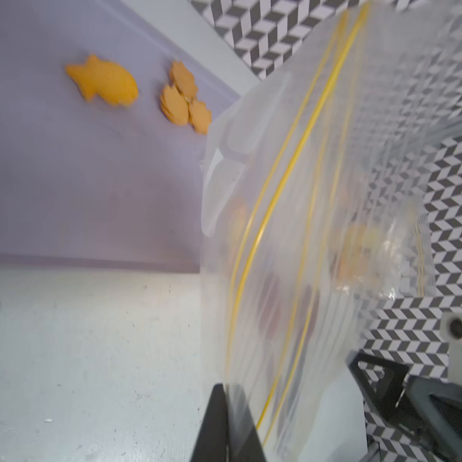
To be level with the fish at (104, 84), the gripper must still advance 23.0 centimetres.
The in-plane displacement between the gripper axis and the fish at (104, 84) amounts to 10.2 centimetres left and 10.3 centimetres up.
